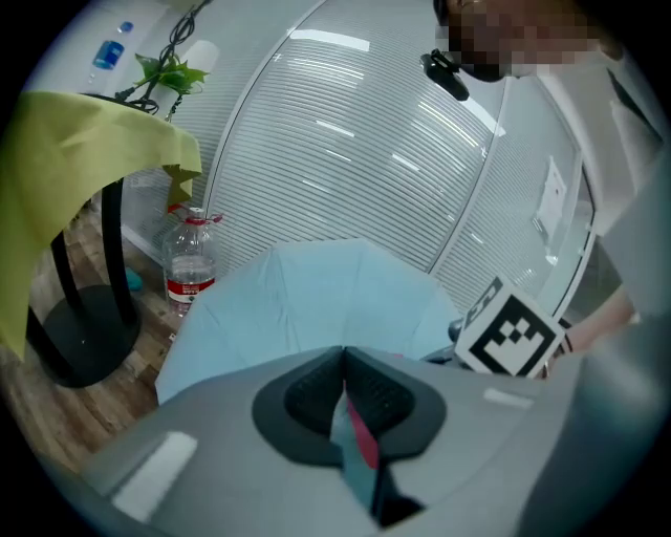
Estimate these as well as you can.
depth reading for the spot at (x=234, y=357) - 22 centimetres
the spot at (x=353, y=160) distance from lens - 58 centimetres
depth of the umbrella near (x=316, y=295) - 30 centimetres
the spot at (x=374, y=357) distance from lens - 9 centimetres
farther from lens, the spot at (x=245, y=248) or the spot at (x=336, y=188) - the spot at (x=245, y=248)
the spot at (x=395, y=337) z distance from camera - 26 centimetres
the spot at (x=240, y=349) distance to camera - 23 centimetres
